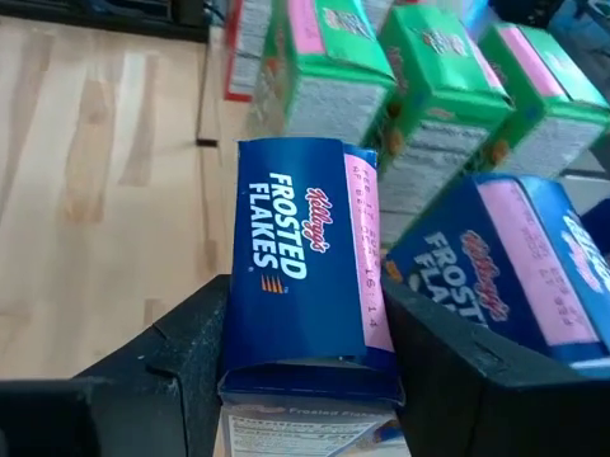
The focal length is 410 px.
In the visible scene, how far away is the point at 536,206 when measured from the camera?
13.9cm

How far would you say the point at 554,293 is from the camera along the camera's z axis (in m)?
0.121

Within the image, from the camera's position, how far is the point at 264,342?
0.270ft

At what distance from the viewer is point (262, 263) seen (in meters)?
0.091

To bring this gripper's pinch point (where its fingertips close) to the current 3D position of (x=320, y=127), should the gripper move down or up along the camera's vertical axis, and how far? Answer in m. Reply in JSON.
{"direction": "up", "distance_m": 0.062}

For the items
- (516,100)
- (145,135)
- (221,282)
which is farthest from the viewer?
(145,135)

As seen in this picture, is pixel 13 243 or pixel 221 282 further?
pixel 13 243

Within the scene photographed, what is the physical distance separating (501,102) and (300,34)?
0.090m

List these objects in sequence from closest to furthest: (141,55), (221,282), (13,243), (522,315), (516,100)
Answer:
(221,282)
(522,315)
(516,100)
(13,243)
(141,55)

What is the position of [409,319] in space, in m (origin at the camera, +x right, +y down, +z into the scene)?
(0.020, 0.018, 0.083)

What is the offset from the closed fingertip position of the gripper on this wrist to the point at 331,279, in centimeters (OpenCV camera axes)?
(0.4, -0.7, -1.9)

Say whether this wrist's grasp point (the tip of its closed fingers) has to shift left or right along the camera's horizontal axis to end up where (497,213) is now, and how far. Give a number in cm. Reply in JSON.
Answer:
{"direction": "right", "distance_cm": 5.8}

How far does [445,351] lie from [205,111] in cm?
49.8

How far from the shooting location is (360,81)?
16.7 centimetres

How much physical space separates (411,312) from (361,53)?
122 mm

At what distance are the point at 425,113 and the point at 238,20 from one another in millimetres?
154

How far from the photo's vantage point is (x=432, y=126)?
18.8 cm

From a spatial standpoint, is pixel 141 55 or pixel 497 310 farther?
pixel 141 55

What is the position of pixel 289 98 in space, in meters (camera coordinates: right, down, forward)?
(-0.007, -0.052, 0.168)

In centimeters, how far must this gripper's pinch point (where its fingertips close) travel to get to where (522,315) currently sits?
6.0

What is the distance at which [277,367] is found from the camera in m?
0.086

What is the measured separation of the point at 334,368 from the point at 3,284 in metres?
0.354

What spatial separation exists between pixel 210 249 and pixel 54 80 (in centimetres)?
29.7

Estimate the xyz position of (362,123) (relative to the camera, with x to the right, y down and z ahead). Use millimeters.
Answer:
(25, -46, 184)

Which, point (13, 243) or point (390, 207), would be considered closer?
point (390, 207)

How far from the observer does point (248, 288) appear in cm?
8.9

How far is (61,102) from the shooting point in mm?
459
